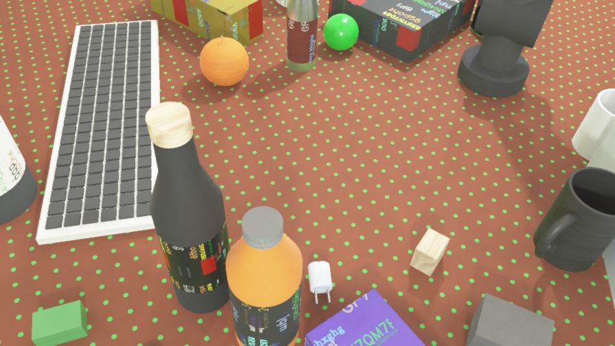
Estimate how far from the lens the ball at (x=340, y=31) is. Roughly is fine. Reply in plain English.
Answer:
78 cm, roughly.
What is the distance between the camera and the bottle at (x=187, y=213)? Roughly is fine. Reply in plain English.
Answer:
Depth: 38 cm.
The block at (x=60, y=324) is how far from the ball at (x=340, y=31)? Roughly is fine. Reply in plain English.
Answer:
Approximately 56 cm.
Tell me which of the spot at pixel (x=129, y=29) and the block at (x=60, y=324) sits nearer to the lens. Reply in plain English.
Answer:
The block at (x=60, y=324) is closest.
When you look at this photo, can you tell me which of the two, the spot at pixel (x=182, y=108) or the spot at pixel (x=362, y=340), is positioned farther away from the camera that took it? Reply in plain English.
Answer:
The spot at pixel (x=362, y=340) is farther.
How far does the camera sit from the spot at pixel (x=211, y=290)? Roughly is fine. Reply in plain English.
Answer:
Roughly 46 cm from the viewpoint.
Estimate the camera's range to the spot at pixel (x=188, y=190). Roughly is fine. Reply in plain English.
Answer:
Around 38 cm.
